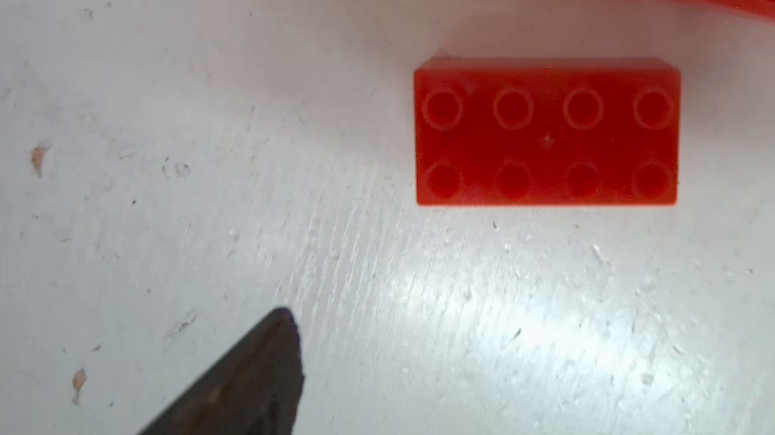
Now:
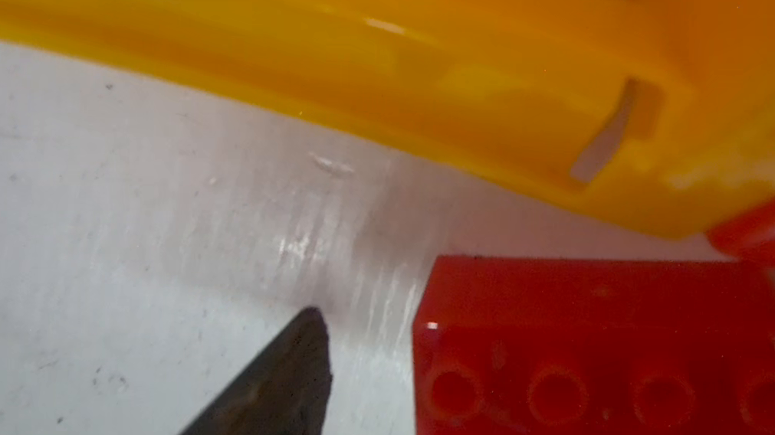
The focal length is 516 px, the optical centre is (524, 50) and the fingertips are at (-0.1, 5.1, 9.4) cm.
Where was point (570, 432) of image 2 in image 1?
[522, 138]
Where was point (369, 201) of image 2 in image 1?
[380, 18]
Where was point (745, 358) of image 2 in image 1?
[636, 80]
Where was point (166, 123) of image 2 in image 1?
out of view
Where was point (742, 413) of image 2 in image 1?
[635, 118]
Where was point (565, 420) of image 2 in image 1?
[519, 125]
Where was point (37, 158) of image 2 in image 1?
out of view
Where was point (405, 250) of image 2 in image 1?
[406, 55]
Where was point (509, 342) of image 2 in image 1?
[481, 77]
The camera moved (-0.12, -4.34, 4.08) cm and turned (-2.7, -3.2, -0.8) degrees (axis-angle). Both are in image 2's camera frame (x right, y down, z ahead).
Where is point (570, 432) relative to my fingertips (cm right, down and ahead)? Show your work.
Same point in image 1: (522, 138)
Lens distortion: small
With the camera's turn undone = (522, 138) rotated by (2.7, 3.2, 0.8) degrees = (550, 113)
Disparity in y = 113 - 432 = -319 px
Pixels from centre = 113 - 50 = 63 px
Depth = (focal length · move down - pixels from centre · move ahead) / disparity = (516 · (-4.34) - 63 · 4.08) / (-319) = (-2239.44 - 257.04) / (-319) = -2496.48 / (-319) = 7.8 cm
Right of the camera ≈ 0.7 cm
Down from the camera ≈ 5.4 cm
Offset = (right, down, depth) - fingertips = (0.7, 5.4, 7.8) - (-0.1, 5.1, 9.4) = (0.8, 0.3, -1.6) cm
Between the fingers? yes
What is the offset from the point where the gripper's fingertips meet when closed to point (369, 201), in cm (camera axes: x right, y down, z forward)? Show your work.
Same point in image 1: (380, 18)
Lens distortion: small
With the camera's turn undone = (380, 18) rotated by (2.7, 3.2, 0.8) degrees = (411, -8)
Disparity in y = -8 - 201 = -209 px
Pixels from centre = -8 - 50 = -58 px
Depth = (focal length · move down - pixels from centre · move ahead) / disparity = (516 · (-4.34) - (-58) · 4.08) / (-209) = (-2239.44 - (-236.64)) / (-209) = -2002.8 / (-209) = 9.6 cm
Right of the camera ≈ -2.9 cm
Down from the camera ≈ 2.6 cm
Offset = (right, down, depth) - fingertips = (-2.9, 2.6, 9.6) - (-0.1, 5.1, 9.4) = (-2.8, -2.5, 0.2) cm
Between the fingers? no
